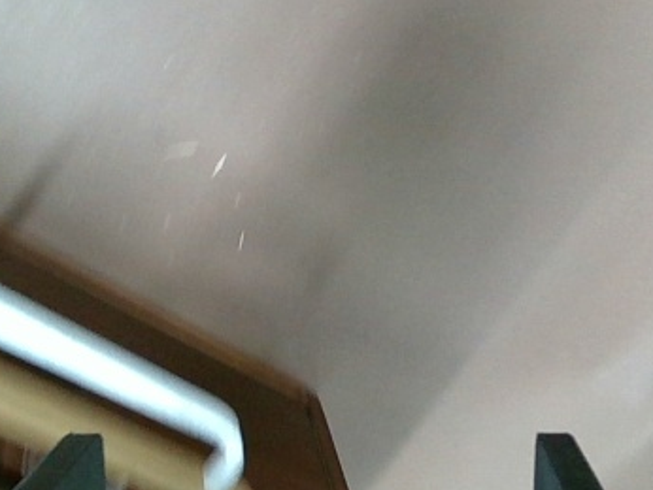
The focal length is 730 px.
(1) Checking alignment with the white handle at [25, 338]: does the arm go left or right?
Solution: From what I can see, left.
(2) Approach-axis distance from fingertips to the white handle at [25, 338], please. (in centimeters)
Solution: Approximately 9.6 centimeters.
